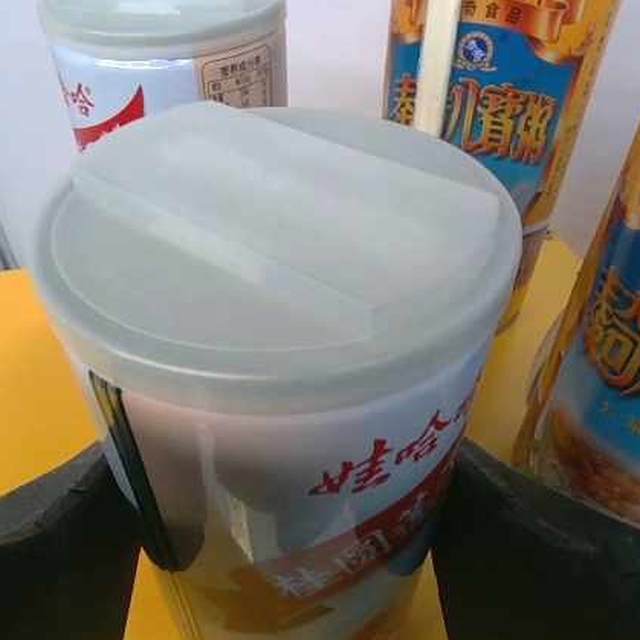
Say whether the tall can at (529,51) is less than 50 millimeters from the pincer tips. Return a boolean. False
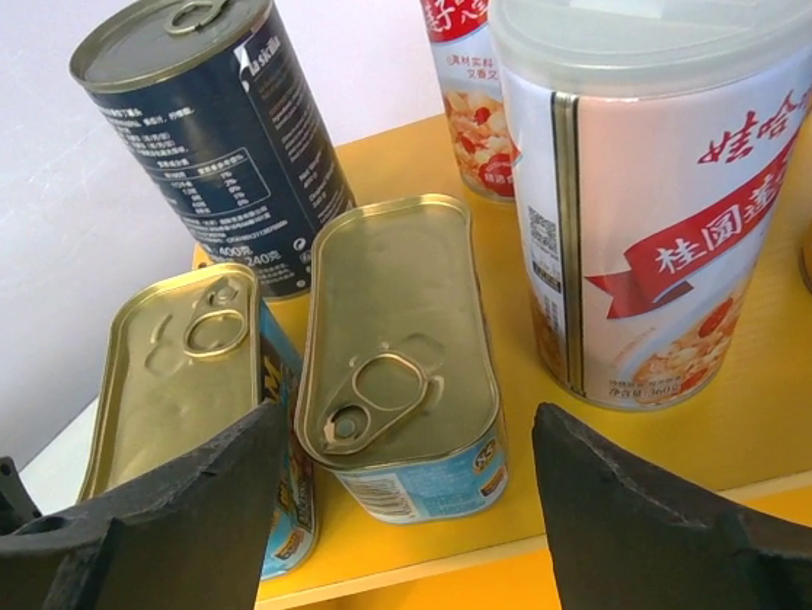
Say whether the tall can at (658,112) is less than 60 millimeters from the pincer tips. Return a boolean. False
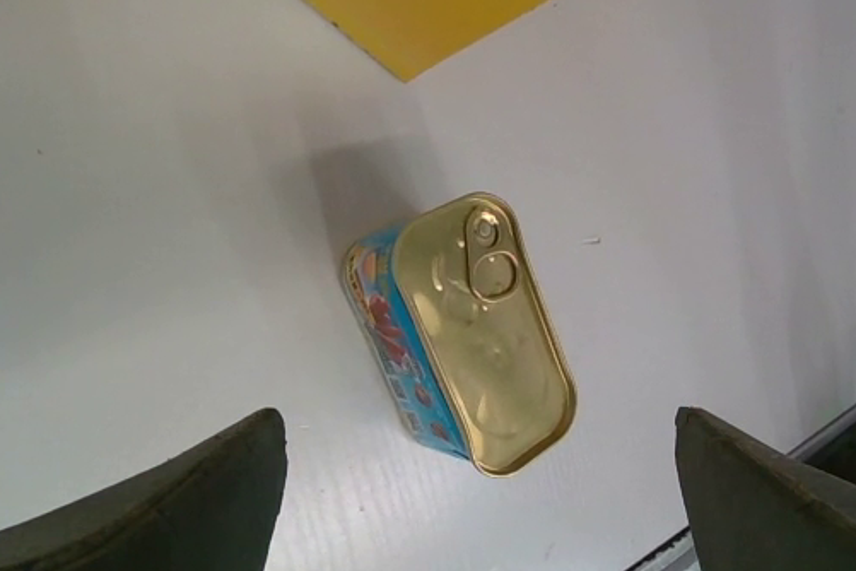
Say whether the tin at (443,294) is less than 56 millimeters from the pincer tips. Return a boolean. False
